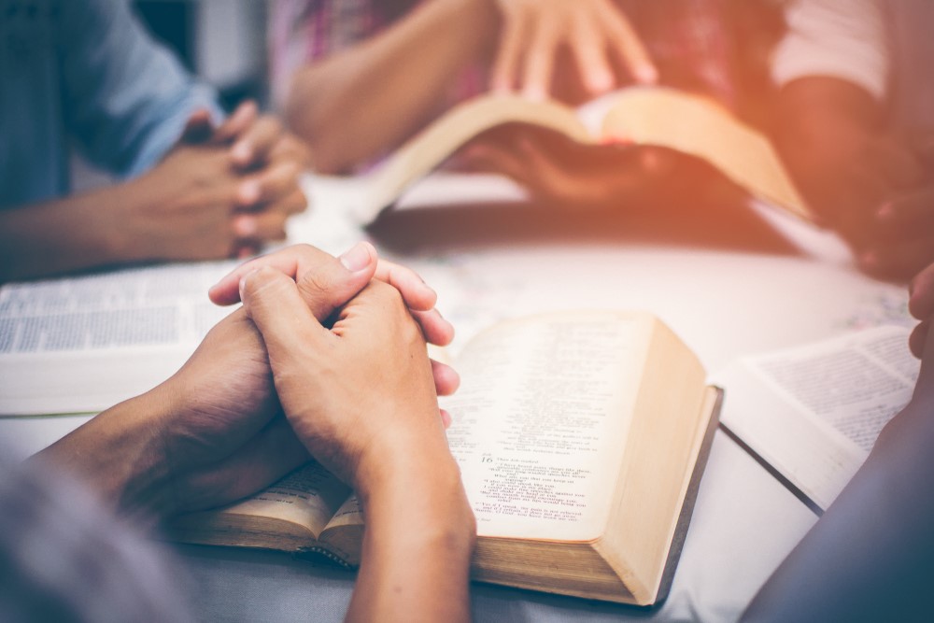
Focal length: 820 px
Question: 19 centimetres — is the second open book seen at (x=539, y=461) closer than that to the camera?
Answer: no

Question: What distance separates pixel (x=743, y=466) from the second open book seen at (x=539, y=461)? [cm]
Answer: 12.1 centimetres

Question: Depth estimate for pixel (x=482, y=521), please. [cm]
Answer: 37.5 centimetres

